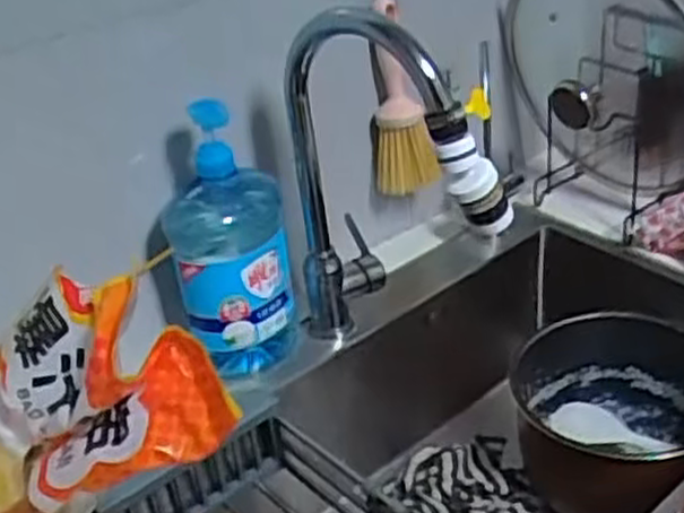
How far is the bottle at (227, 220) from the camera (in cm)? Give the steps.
Edge pixels: (194, 101), (260, 371)
Real size: about 26.0 cm
Size in the image = sqrt((260 - 194)^2 + (371 - 101)^2) = 278 px
Focal length: about 890 px
Depth = focal length * real size / size in the image = 890 * 26.0 / 278 = 83.2 cm
